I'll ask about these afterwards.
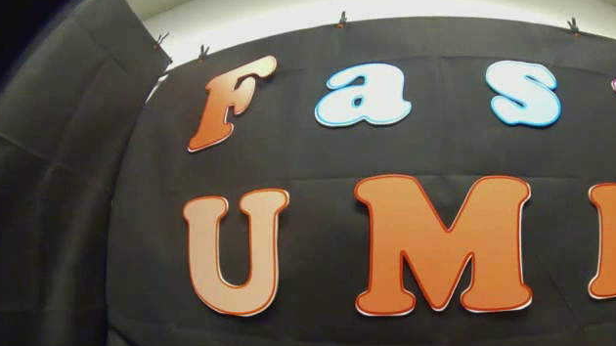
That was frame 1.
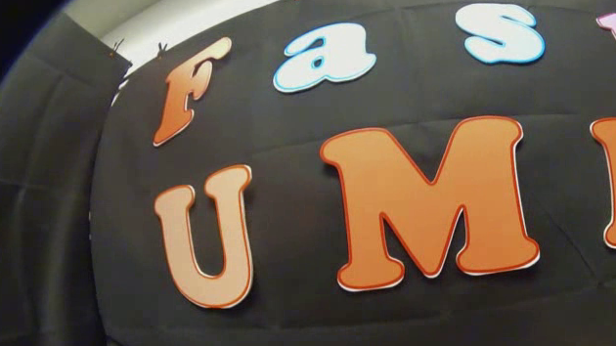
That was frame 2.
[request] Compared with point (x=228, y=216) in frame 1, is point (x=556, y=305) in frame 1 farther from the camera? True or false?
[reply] False.
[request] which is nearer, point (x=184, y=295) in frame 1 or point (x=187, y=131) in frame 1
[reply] Point (x=184, y=295) in frame 1.
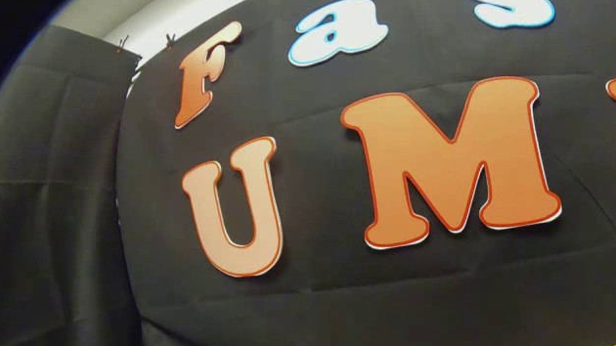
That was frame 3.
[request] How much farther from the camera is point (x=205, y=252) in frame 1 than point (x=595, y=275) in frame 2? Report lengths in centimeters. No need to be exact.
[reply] 42 cm.
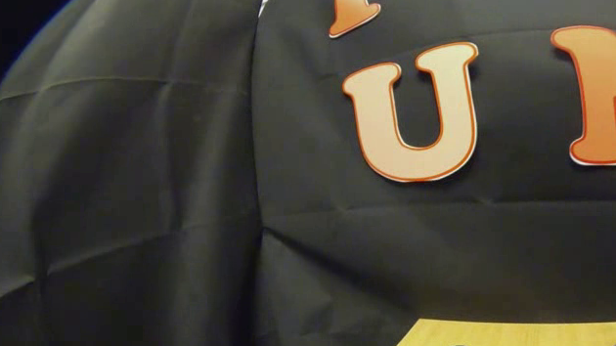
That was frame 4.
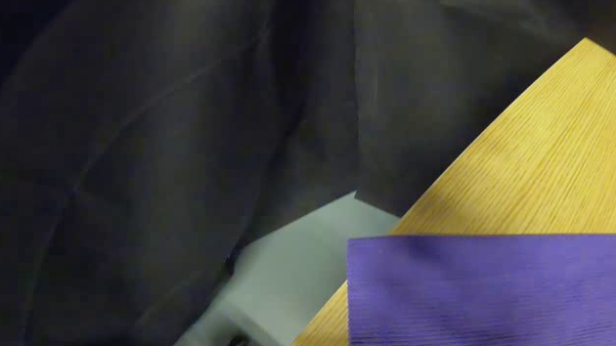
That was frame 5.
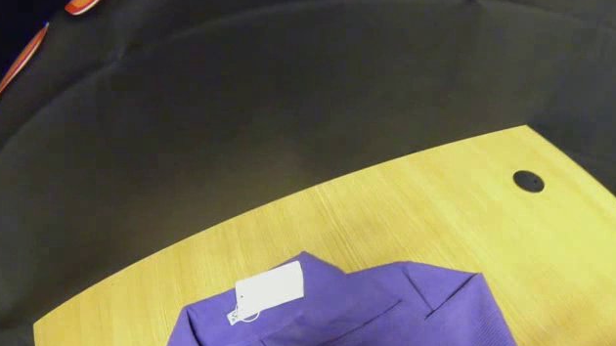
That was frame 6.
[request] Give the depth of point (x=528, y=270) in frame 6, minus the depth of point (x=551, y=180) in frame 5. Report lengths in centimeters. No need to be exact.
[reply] 10 cm.
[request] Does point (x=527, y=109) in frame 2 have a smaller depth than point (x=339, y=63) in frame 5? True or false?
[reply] True.
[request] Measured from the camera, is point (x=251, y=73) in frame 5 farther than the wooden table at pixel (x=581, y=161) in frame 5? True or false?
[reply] True.
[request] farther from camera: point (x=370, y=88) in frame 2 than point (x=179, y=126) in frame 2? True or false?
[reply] False.
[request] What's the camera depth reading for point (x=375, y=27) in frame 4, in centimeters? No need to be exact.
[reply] 78 cm.
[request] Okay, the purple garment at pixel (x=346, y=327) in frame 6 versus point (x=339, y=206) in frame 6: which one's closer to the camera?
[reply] The purple garment at pixel (x=346, y=327) in frame 6.
